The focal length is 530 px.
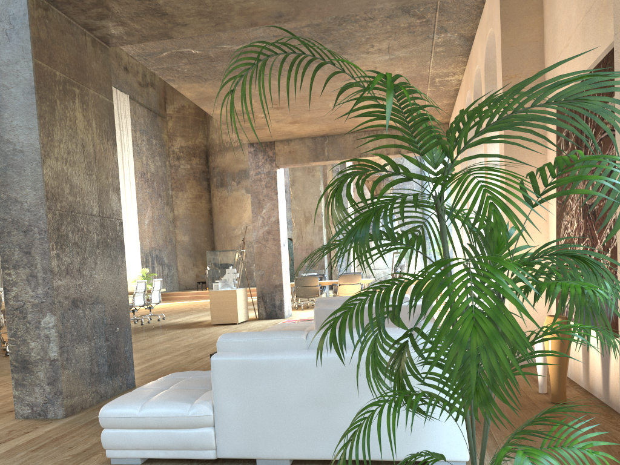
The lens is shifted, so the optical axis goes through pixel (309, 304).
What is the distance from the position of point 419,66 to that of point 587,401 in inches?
219

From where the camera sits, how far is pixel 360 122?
10327 millimetres

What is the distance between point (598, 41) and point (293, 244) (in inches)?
600

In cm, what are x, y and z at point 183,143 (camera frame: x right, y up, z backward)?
(-628, 799, -2646)

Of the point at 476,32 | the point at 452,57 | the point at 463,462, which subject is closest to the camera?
the point at 463,462

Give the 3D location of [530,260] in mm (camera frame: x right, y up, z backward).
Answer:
(647, 128, -1559)

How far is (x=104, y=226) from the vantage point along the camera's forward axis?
4.84m

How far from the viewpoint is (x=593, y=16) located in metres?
3.69

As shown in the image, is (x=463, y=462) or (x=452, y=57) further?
(x=452, y=57)

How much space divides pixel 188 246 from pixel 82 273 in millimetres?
22794

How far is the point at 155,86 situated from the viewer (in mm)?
25066

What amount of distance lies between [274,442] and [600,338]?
1.69 meters

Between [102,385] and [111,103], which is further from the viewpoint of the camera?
[111,103]

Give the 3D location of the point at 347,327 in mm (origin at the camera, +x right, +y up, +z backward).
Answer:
(425, -260, -6070)

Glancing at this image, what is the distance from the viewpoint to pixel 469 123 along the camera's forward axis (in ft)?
5.41

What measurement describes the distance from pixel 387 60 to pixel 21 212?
529 centimetres

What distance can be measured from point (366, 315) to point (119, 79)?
20239 millimetres

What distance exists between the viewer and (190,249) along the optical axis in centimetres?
2679

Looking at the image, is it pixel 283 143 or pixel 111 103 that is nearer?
pixel 111 103

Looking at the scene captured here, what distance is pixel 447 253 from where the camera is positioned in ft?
5.81

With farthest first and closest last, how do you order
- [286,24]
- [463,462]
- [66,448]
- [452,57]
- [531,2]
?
[452,57] → [286,24] → [531,2] → [66,448] → [463,462]

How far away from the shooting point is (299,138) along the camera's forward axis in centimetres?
1136

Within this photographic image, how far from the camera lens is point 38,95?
4036mm
